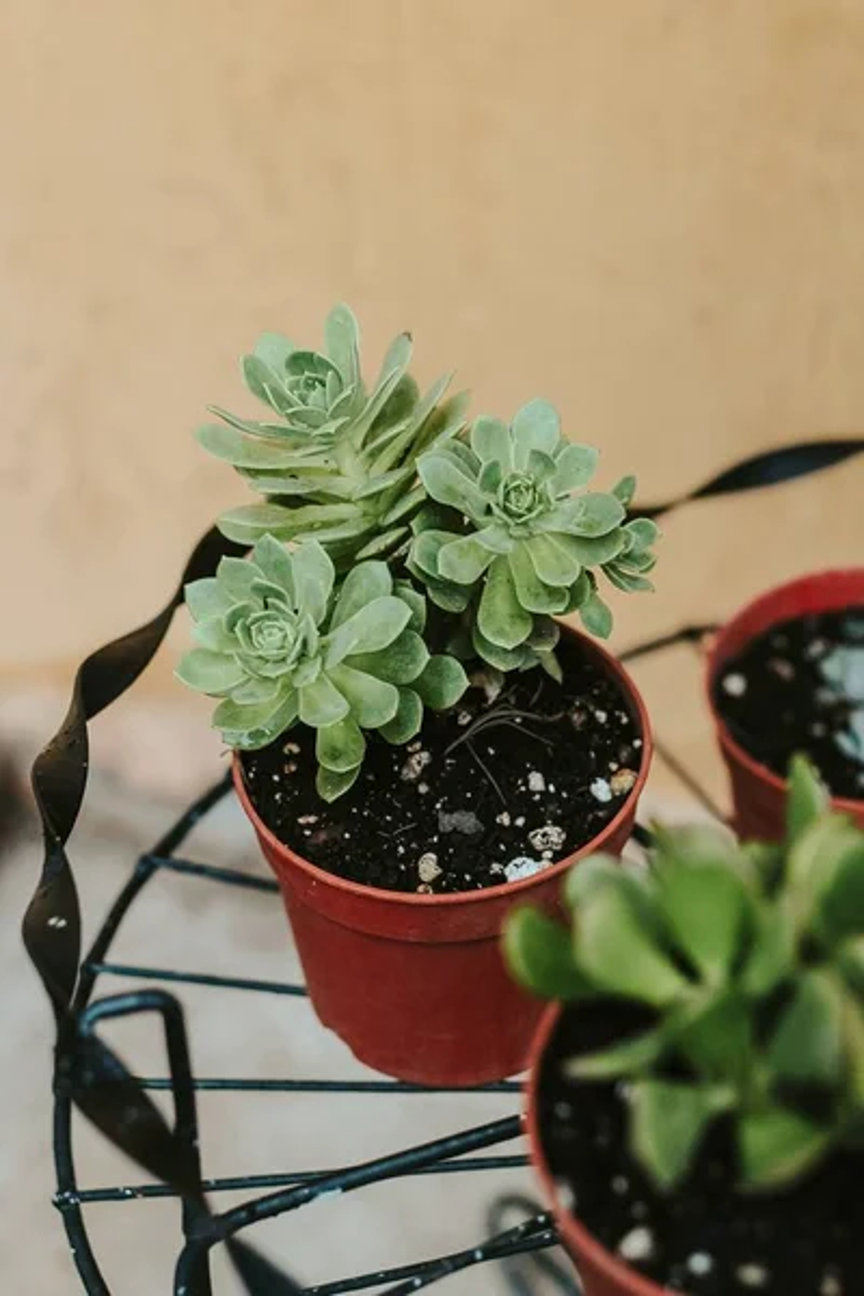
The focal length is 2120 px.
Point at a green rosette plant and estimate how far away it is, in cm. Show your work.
Position in the image: (314, 655)
Edge pixels: (186, 603), (452, 705)
Apparent size = sqrt((452 - 186)**2 + (705 - 603)**2) = 285 px
Actual size ~ 6.6 cm
Depth = focal length * actual size / apparent size = 2120 * 6.6 / 285 = 49.1 cm
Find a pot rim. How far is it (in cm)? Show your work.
Position in the image: (500, 886)
Edge pixels: (309, 878), (651, 752)
Apparent size = sqrt((651 - 309)**2 + (878 - 752)**2) = 364 px
Actual size ~ 8.4 cm
Depth = focal length * actual size / apparent size = 2120 * 8.4 / 364 = 48.9 cm
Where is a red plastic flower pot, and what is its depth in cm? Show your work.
Position in the image: (428, 951)
Edge pixels: (325, 1024), (649, 761)
Apparent size = sqrt((649 - 325)**2 + (1024 - 761)**2) = 417 px
Actual size ~ 10.3 cm
Depth = focal length * actual size / apparent size = 2120 * 10.3 / 417 = 52.4 cm
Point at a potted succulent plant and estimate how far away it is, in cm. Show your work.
Position in the image: (417, 690)
Edge pixels: (340, 307), (450, 1078)
Apparent size = sqrt((450 - 340)**2 + (1078 - 307)**2) = 779 px
Actual size ~ 18.8 cm
Depth = focal length * actual size / apparent size = 2120 * 18.8 / 779 = 51.2 cm
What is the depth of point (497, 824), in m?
0.516
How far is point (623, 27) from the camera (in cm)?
68.9
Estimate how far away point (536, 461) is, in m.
0.497
